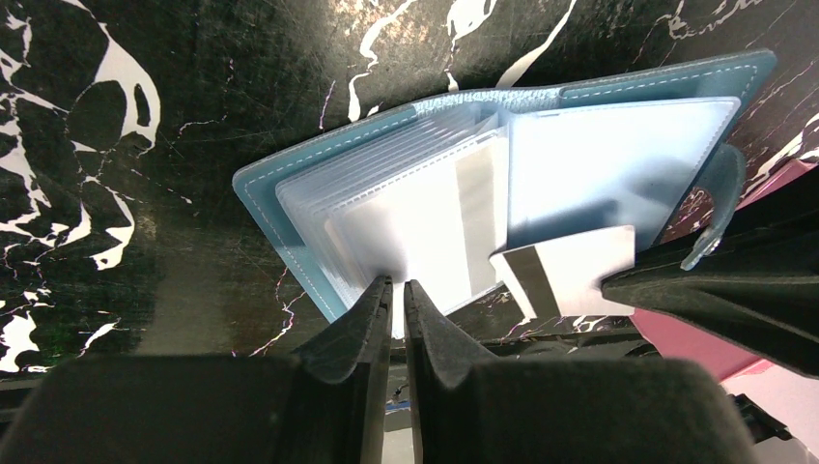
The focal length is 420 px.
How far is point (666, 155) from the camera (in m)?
0.129
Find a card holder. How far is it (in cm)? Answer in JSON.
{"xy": [579, 145], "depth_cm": 12.8}
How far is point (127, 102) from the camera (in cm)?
9.9
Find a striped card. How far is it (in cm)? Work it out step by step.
Location: (570, 271)
Opposite edges: (499, 274), (620, 270)
Size in pixels = sqrt((620 - 499)^2 + (274 - 270)^2) = 121 px
Physical size ≈ 5.2 cm
Depth = focal length * physical size / size in pixels = 420 * 5.2 / 121 = 18.0 cm
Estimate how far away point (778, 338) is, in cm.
15.7
